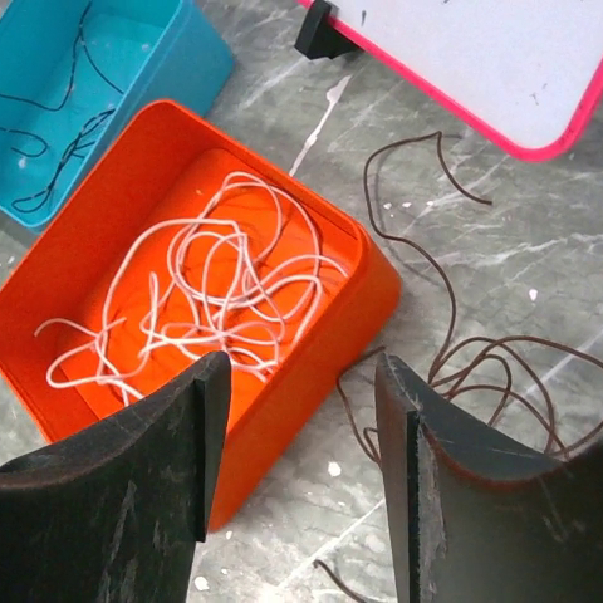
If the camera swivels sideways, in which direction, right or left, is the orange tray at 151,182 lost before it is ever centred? right
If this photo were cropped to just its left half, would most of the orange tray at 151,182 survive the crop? yes
